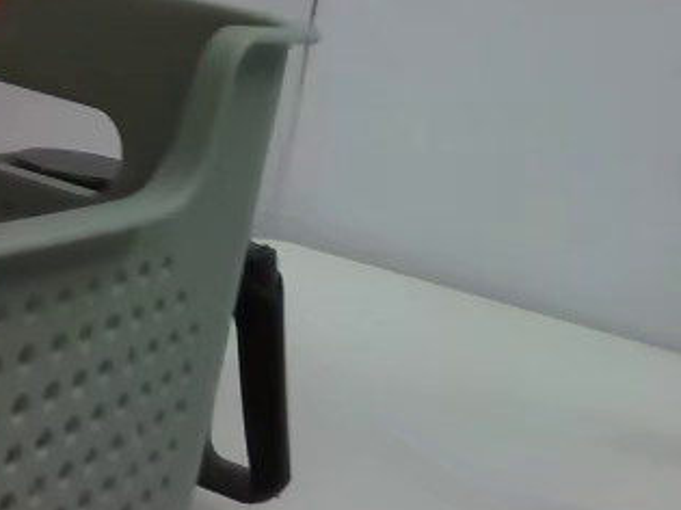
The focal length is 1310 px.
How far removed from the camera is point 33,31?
39.1 cm

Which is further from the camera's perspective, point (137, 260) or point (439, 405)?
point (439, 405)

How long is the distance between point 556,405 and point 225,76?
1.475 feet

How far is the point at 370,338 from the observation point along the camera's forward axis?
2.457 ft

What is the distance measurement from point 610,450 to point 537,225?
27.7 cm

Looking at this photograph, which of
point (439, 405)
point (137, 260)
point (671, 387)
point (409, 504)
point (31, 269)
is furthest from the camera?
point (671, 387)

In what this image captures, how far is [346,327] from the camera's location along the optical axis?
2.489ft

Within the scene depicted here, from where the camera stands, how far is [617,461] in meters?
0.625

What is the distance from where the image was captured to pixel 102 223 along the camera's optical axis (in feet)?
0.812

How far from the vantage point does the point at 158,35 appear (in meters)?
0.371

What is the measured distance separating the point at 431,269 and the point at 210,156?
0.650 metres

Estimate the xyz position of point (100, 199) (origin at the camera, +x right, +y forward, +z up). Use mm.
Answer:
(-70, 388, 16)

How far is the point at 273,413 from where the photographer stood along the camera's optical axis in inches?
18.06

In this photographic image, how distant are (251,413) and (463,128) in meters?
0.479

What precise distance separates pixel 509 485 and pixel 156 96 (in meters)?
0.277

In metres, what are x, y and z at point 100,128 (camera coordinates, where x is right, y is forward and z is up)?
(-0.130, 0.721, 0.069)

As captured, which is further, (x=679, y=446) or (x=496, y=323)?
(x=496, y=323)

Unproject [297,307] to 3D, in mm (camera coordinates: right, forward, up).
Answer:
(-26, 779, -31)

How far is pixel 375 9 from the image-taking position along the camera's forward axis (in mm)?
907

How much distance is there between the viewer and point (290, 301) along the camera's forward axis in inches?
31.02

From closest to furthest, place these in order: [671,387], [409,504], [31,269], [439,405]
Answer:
[31,269]
[409,504]
[439,405]
[671,387]

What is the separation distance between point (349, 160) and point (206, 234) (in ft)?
2.068

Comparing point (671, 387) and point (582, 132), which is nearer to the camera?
point (671, 387)
